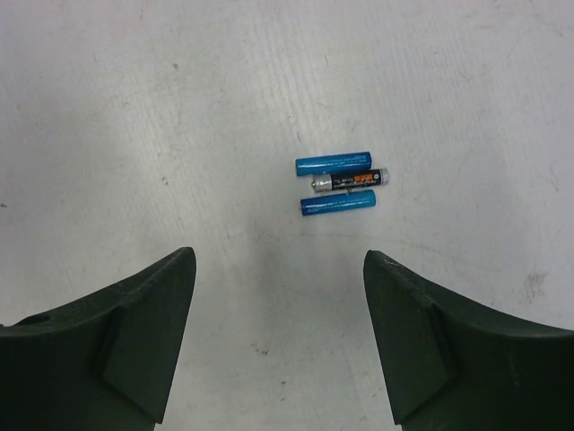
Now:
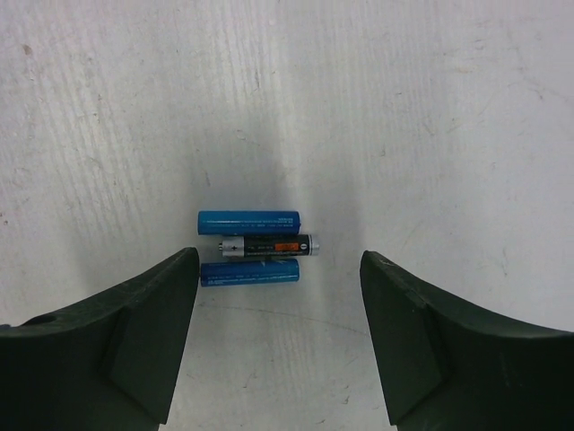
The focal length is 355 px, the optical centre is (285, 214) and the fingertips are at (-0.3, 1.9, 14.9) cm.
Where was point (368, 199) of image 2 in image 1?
[423, 137]
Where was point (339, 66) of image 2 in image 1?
[385, 40]
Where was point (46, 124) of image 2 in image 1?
[188, 112]
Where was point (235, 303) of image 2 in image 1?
[328, 228]
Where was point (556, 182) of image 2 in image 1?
out of view
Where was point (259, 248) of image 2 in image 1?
[343, 181]
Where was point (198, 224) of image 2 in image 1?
[296, 169]
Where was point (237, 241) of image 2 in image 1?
[325, 178]
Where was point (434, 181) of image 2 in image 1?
[476, 117]
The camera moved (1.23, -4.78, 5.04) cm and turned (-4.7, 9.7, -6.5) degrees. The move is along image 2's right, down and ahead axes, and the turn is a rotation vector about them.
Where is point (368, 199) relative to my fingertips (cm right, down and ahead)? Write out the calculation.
In image 1: (423, 137)
Lens distortion: small
Corrected for the turn = (423, 137) rotated by (4.7, -9.7, 6.5) degrees = (369, 123)
Shift in y = 123 - 199 = -76 px
Pixels from centre = 123 - 214 = -91 px
Depth = (focal length * move down - pixels from centre * move ahead) / shift = (355 * (-4.78) - (-91) * 5.04) / (-76) = (-1696.9 - (-458.64)) / (-76) = -1238.26 / (-76) = 16.3 cm
Right of the camera = (x - centre x) * depth / focal length = (368 - 285) * 16.3 / 355 = 3.8 cm
Down from the camera = (y - centre y) * depth / focal length = (199 - 214) * 16.3 / 355 = -0.7 cm
From the fingertips = (right, down, depth) - fingertips = (3.8, -0.7, 16.3) - (-0.3, 1.9, 14.9) = (4.1, -2.6, 1.4) cm
Between the fingers? no
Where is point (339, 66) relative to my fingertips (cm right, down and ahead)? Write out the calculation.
In image 1: (385, 40)
Lens distortion: small
Corrected for the turn = (385, 40) rotated by (4.7, -9.7, 6.5) degrees = (346, 19)
Shift in y = 19 - 66 = -47 px
Pixels from centre = 19 - 214 = -195 px
Depth = (focal length * move down - pixels from centre * move ahead) / shift = (355 * (-4.78) - (-195) * 5.04) / (-47) = (-1696.9 - (-982.8)) / (-47) = -714.1 / (-47) = 15.2 cm
Right of the camera = (x - centre x) * depth / focal length = (339 - 285) * 15.2 / 355 = 2.3 cm
Down from the camera = (y - centre y) * depth / focal length = (66 - 214) * 15.2 / 355 = -6.3 cm
From the fingertips = (right, down, depth) - fingertips = (2.3, -6.3, 15.2) - (-0.3, 1.9, 14.9) = (2.6, -8.2, 0.3) cm
Between the fingers? no
